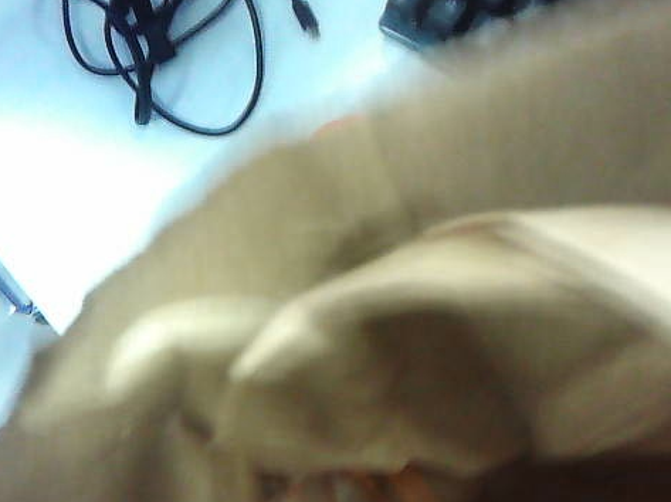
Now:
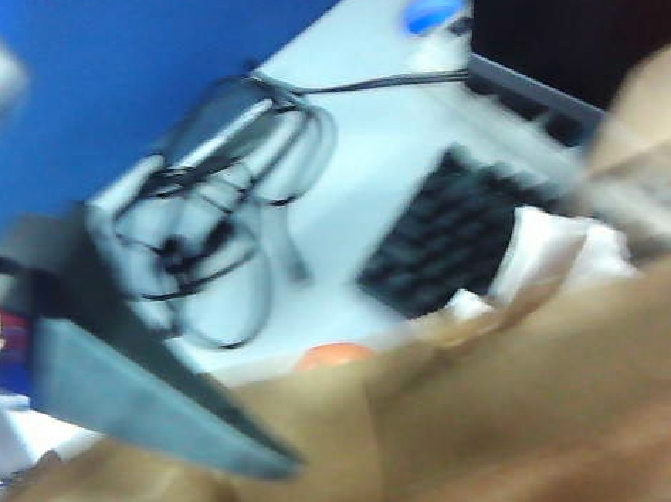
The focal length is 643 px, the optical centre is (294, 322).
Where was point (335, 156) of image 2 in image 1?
out of view
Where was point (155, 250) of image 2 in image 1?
[102, 5]
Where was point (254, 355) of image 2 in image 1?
[247, 142]
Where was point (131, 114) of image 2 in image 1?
out of view
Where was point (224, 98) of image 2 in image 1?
out of view
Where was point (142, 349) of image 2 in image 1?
moved
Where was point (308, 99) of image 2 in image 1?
out of view
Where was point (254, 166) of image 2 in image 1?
out of view
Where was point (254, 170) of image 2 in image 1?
out of view
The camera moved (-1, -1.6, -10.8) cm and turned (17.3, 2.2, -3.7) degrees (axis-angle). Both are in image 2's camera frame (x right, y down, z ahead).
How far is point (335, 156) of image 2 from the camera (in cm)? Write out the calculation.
Same point in image 1: out of view, so can't triangulate
Depth by eye: about 58.6 cm
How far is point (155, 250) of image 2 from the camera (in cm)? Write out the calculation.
Same point in image 1: (102, 5)
Lens distortion: small
Corrected for the turn = (102, 5) rotated by (-17.3, -2.2, 3.7) degrees = (108, 208)
Disparity in x = 108 - 155 = -47 px
Pixels from centre = 108 - 294 = -186 px
Depth = (focal length * move right - pixels from centre * move ahead) / disparity = (643 * (-1) - (-186) * (-10.8)) / (-47) = (-643 - 2008.8) / (-47) = -2651.8 / (-47) = 56.4 cm
